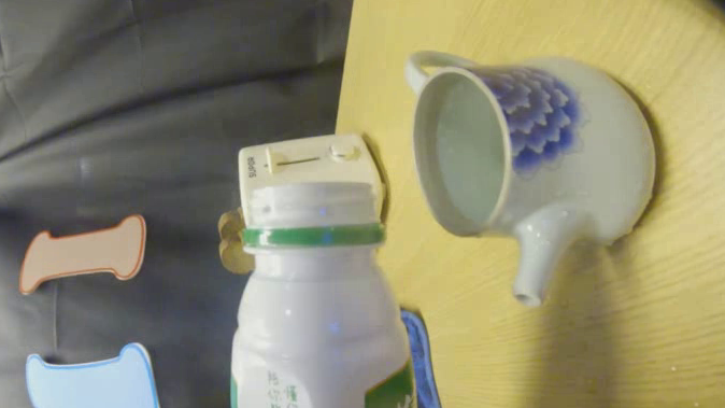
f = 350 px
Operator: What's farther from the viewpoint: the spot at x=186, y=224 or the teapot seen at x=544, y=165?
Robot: the spot at x=186, y=224
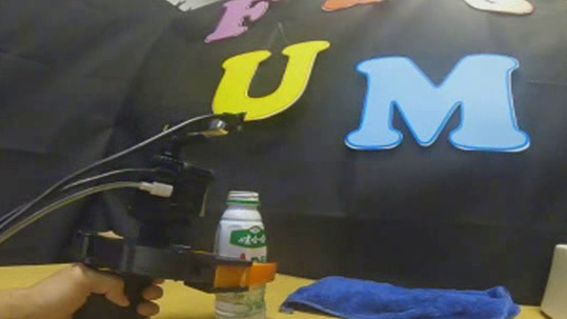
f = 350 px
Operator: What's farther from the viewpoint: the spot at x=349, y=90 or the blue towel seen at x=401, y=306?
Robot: the spot at x=349, y=90
